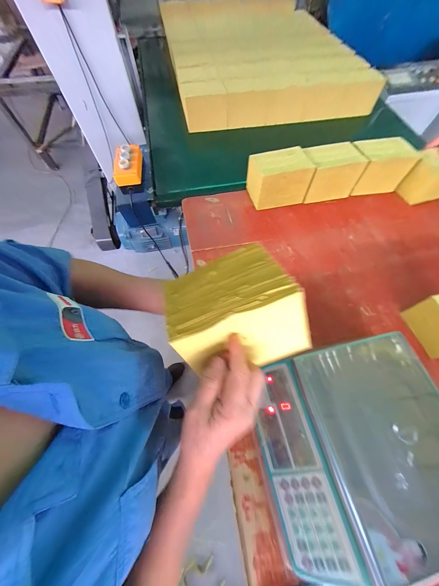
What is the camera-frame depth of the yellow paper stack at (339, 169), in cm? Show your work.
Edges: (308, 158), (366, 158)
Real span across the line of sight ≈ 18.5 cm
Span in the image = 366 − 308 = 58 px
Focal length ≈ 210 px
Depth = focal length × real span / span in the image = 210 × 18.5 / 58 = 67.0 cm
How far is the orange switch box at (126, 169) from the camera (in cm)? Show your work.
Edges: (126, 144), (127, 193)
Real span across the line of sight ≈ 15.8 cm
Span in the image = √((127 − 126)² + (193 − 144)²) = 49 px
Depth = focal length × real span / span in the image = 210 × 15.8 / 49 = 67.7 cm
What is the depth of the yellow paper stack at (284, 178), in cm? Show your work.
Edges: (246, 177), (312, 177)
Real span across the line of sight ≈ 21.0 cm
Span in the image = 312 − 246 = 66 px
Depth = focal length × real span / span in the image = 210 × 21.0 / 66 = 66.8 cm
